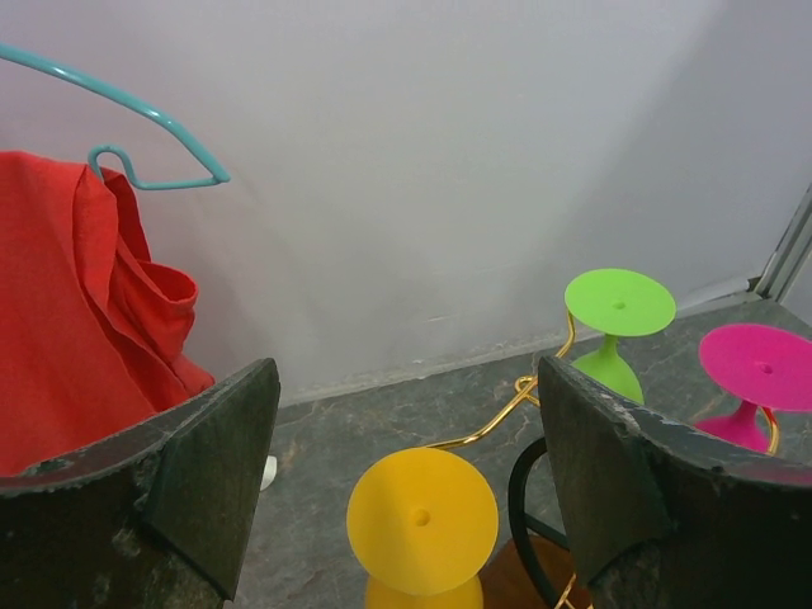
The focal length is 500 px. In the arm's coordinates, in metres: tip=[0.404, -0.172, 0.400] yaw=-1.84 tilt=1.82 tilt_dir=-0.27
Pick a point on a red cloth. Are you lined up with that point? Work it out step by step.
Red cloth: at (97, 317)
Spot straight below the gripper: (411, 566)
Error right in the picture ≈ -0.206 m
Error up in the picture ≈ 0.150 m
Picture right, in the arm's axes = (cos(yaw), sin(yaw)) = (cos(-1.84), sin(-1.84)) = (-0.266, -0.964)
Picture up, in the arm's axes = (-sin(yaw), cos(yaw)) = (0.964, -0.266)
Move = error right × picture right + error up × picture up = -0.206 × (-0.266, -0.964) + 0.150 × (0.964, -0.266) = (0.199, 0.159) m
Goal = tip + move = (0.404, -0.172) + (0.199, 0.159) = (0.603, -0.013) m
Length of the move = √(0.199² + 0.159²) = 0.255 m
Lined up (within 0.02 m)? 0.255 ≥ 0.02, so no
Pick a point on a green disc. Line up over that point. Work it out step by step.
Green disc: at (615, 301)
Spot straight below the gripper: (411, 566)
Error right in the picture ≈ 0.155 m
Error up in the picture ≈ 0.190 m
Picture right, in the arm's axes = (cos(yaw), sin(yaw)) = (cos(-1.84), sin(-1.84)) = (-0.266, -0.964)
Picture up, in the arm's axes = (-sin(yaw), cos(yaw)) = (0.964, -0.266)
Move = error right × picture right + error up × picture up = 0.155 × (-0.266, -0.964) + 0.190 × (0.964, -0.266) = (0.142, -0.200) m
Goal = tip + move = (0.404, -0.172) + (0.142, -0.200) = (0.546, -0.372) m
Length of the move = √(0.142² + (-0.200)²) = 0.245 m
Lined up before the move (within 0.02 m)? 0.245 ≥ 0.02, so no
